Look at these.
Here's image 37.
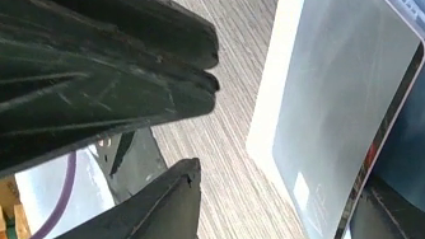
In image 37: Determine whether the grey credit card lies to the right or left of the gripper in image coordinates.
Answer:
right
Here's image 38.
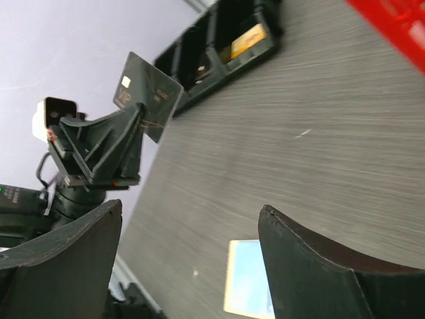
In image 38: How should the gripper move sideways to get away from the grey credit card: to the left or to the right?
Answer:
right
